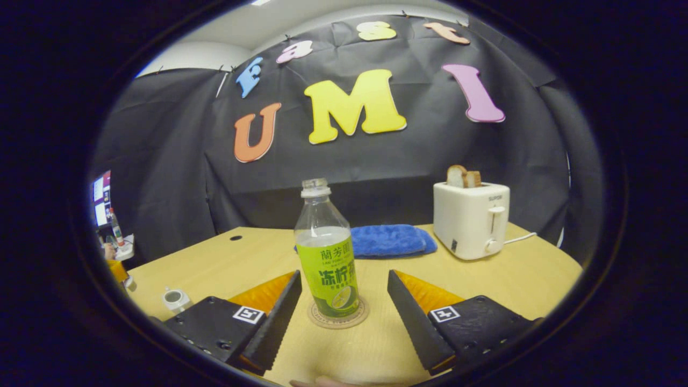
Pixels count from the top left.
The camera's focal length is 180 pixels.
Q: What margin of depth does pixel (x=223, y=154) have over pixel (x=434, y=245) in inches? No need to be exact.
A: roughly 18 inches
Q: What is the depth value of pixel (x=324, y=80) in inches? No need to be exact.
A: roughly 23 inches
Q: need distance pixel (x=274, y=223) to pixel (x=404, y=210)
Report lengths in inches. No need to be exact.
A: roughly 22 inches
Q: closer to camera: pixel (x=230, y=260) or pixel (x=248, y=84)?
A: pixel (x=230, y=260)
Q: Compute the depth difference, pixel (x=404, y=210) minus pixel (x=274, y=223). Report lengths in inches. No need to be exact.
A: roughly -7 inches
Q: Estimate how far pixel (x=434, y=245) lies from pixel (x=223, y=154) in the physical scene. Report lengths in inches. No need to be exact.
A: roughly 45 inches
